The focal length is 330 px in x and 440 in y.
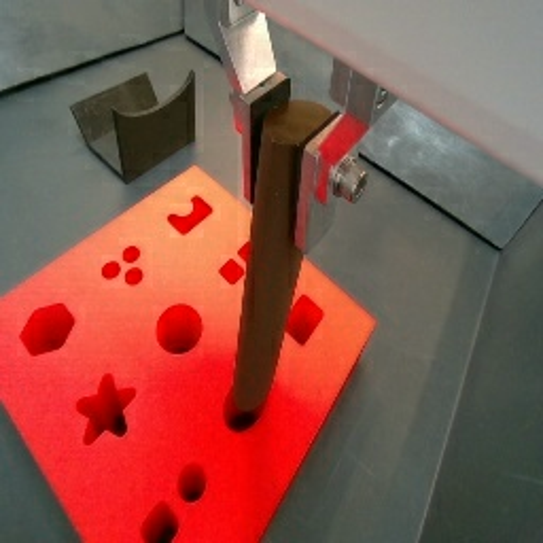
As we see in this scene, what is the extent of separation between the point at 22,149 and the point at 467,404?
1.813 ft

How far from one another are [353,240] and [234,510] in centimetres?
28.5

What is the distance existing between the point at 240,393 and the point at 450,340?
0.848ft

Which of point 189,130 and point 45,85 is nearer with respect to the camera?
point 189,130

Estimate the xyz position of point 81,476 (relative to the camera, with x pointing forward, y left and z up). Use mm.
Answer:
(199, 111, -92)

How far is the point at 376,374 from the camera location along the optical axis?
12.66 inches

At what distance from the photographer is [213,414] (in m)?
0.23

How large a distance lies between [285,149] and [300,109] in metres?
0.02

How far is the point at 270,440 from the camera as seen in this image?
0.742ft

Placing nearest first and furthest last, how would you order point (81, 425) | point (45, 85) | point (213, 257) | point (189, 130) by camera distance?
1. point (81, 425)
2. point (213, 257)
3. point (189, 130)
4. point (45, 85)

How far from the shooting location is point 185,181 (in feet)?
1.15

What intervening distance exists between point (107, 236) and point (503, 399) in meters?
0.35

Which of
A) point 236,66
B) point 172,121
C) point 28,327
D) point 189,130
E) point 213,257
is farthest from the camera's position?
point 189,130

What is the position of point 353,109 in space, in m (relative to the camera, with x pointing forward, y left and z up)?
(0.099, -0.026, 0.037)

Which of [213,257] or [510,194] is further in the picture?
[510,194]

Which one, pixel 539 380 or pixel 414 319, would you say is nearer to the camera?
pixel 539 380

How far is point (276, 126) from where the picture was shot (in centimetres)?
12.4

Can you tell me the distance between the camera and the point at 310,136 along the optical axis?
0.402 feet

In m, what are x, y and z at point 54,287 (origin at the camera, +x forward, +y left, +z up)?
(0.263, 0.169, -0.008)

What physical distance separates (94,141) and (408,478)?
1.520 feet

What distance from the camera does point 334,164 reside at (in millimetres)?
110

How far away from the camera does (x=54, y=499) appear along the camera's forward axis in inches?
9.15

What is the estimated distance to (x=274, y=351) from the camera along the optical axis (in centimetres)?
19.4
